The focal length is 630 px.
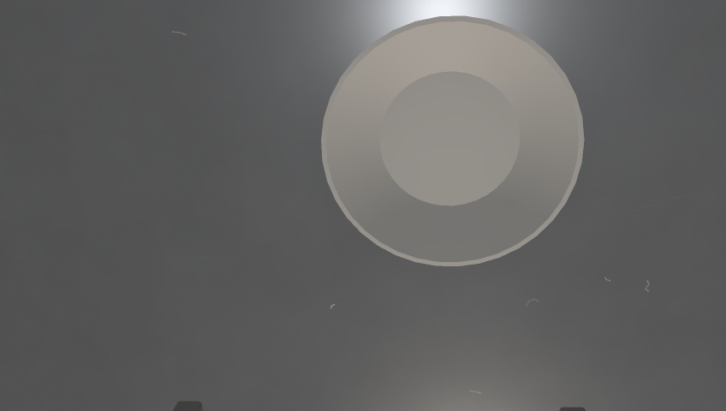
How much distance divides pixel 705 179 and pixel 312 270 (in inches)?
10.22

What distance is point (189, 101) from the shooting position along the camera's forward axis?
0.404m

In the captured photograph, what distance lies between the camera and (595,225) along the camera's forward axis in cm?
40.4

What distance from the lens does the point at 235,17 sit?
380 mm

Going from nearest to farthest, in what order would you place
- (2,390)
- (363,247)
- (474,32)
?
(474,32) < (363,247) < (2,390)

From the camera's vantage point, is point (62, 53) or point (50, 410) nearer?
point (62, 53)

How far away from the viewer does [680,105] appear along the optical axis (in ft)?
1.216

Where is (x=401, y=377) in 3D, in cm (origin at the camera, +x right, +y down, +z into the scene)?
(2.8, 12.8, 46.6)

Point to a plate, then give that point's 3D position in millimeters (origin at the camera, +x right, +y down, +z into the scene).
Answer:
(452,140), at (56, -40, 390)

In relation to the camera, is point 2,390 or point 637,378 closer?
point 637,378

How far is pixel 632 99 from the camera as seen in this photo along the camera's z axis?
1.222 ft

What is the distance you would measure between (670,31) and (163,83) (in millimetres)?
307

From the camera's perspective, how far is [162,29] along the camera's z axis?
38.8cm

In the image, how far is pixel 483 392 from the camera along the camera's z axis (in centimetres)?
46.3

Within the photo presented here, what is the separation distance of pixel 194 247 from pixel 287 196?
8.0cm

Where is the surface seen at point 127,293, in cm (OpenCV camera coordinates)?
(-17.5, 6.5, 46.5)

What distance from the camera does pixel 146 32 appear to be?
0.390 metres

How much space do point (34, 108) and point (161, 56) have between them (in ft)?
0.325
